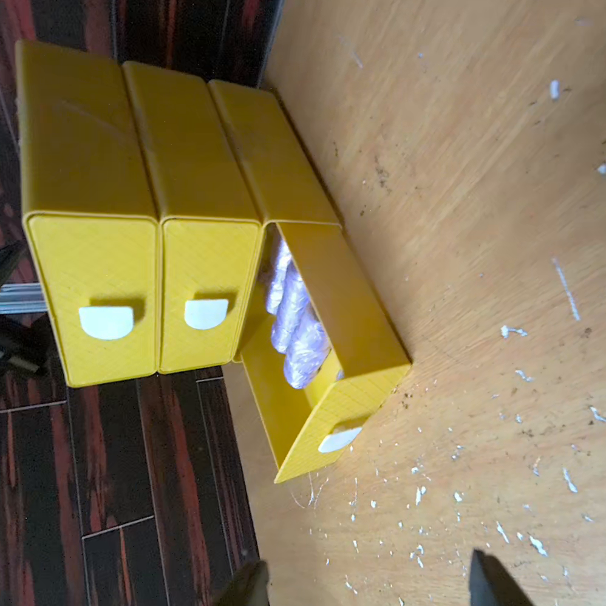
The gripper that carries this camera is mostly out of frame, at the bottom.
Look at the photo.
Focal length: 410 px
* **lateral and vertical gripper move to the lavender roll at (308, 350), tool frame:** Left by 1.9 inches / down by 3.2 inches
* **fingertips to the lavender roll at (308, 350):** 11.5 inches
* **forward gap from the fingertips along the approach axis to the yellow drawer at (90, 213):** 8.1 inches
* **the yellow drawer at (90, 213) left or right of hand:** Left
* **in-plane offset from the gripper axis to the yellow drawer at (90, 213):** Left by 6.9 inches / up by 1.7 inches
